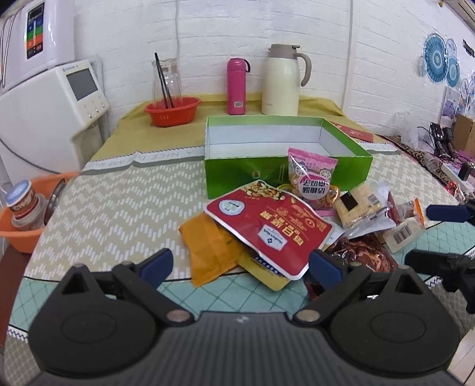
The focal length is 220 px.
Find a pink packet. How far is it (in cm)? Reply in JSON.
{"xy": [312, 175], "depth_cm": 29.4}
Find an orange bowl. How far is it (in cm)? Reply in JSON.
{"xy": [172, 111], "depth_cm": 58.0}
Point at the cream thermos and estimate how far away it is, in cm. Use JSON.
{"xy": [282, 80], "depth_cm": 64.6}
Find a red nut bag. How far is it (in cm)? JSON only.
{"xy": [267, 229], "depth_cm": 23.0}
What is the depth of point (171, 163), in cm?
43.1
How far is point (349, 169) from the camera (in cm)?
34.2
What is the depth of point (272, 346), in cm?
4.6
